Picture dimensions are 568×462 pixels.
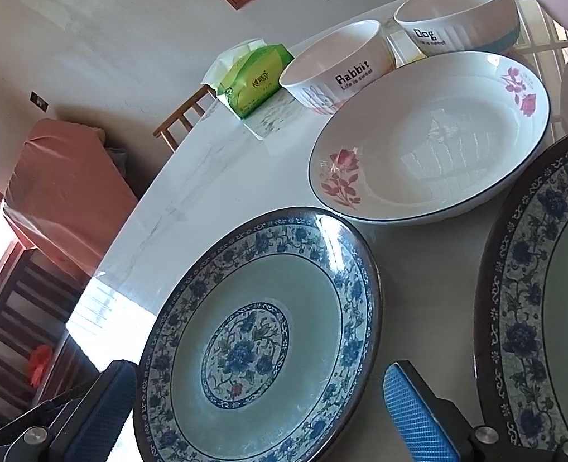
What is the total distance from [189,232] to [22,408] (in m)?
2.776

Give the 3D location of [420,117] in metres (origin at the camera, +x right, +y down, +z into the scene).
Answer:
(0.104, -0.088, 0.237)

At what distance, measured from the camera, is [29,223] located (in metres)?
1.789

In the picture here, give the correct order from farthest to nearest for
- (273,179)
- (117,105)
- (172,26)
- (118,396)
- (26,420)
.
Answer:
(117,105), (172,26), (273,179), (26,420), (118,396)

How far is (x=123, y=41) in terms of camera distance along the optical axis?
1.387m

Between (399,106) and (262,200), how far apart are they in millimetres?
146

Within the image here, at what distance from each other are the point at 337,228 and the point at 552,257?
11.6cm

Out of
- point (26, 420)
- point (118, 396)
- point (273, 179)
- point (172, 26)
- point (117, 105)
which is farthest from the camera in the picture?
point (117, 105)

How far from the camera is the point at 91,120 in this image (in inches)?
79.86

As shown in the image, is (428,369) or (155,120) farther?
(155,120)

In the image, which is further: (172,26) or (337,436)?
(172,26)

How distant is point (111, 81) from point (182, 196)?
165.5 centimetres

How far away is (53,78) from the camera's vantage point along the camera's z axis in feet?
5.731

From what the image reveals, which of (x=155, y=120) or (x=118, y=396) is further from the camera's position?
(x=155, y=120)

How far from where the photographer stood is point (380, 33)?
24.3 cm

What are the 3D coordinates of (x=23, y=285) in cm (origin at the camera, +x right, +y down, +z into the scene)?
(-200.4, 36.8, 207.6)

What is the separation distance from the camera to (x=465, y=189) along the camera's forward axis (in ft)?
0.569

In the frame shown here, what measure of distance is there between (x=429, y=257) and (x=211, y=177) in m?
0.336

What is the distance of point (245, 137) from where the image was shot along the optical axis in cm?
45.5

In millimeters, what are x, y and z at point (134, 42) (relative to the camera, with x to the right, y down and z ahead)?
(-702, -945, 1388)

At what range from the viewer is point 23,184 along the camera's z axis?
180.3cm

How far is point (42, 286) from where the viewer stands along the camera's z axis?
2.168 m

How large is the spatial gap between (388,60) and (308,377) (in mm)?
249
